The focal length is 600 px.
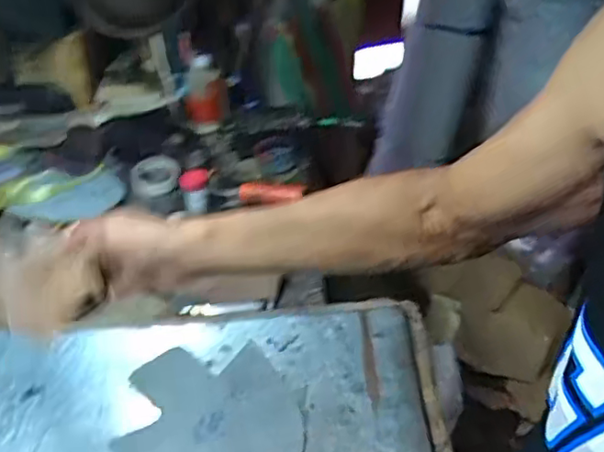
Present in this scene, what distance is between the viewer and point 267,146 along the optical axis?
1163 millimetres

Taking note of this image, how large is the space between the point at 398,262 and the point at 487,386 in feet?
4.353

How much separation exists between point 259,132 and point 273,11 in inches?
10.37

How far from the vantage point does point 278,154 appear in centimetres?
117.3

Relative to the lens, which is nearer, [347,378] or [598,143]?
[598,143]

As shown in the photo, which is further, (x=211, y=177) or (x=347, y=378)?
(x=211, y=177)

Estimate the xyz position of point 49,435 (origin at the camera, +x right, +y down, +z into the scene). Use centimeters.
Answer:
(-27.5, 22.9, 62.5)

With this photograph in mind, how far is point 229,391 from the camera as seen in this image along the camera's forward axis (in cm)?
66.2

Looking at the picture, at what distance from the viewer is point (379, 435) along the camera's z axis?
60.3 cm

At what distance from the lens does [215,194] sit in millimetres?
1047

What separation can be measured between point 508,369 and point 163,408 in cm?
132.1

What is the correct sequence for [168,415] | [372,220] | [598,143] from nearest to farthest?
[598,143] → [372,220] → [168,415]

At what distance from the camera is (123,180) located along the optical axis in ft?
3.520

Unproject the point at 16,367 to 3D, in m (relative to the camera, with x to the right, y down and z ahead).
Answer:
(-0.349, 0.172, 0.701)

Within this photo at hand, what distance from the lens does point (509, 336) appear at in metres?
1.745

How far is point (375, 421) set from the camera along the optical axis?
0.617m

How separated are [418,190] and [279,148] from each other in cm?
70.4

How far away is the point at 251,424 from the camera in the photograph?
2.048 ft

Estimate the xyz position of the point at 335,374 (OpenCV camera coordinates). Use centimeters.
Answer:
(3.7, 16.6, 66.6)

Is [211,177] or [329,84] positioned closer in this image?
[211,177]

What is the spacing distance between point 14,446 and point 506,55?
1910 millimetres

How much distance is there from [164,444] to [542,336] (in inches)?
54.56

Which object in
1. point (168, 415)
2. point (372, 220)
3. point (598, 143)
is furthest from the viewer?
point (168, 415)
